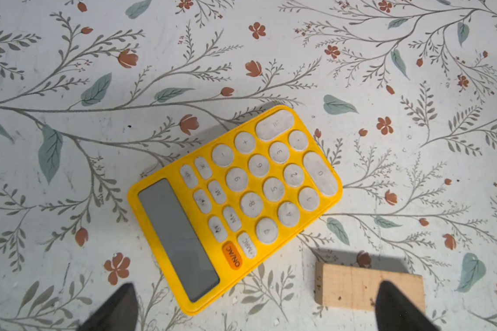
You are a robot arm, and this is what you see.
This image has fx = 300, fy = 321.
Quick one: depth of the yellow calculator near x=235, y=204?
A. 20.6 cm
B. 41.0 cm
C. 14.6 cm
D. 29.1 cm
A. 20.6 cm
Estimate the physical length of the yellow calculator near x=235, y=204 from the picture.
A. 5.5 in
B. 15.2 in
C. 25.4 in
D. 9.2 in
A. 5.5 in
